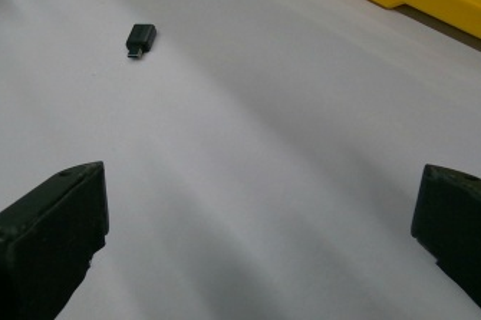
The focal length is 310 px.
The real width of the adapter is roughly 1.6 cm.
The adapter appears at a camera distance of 19.2 cm.
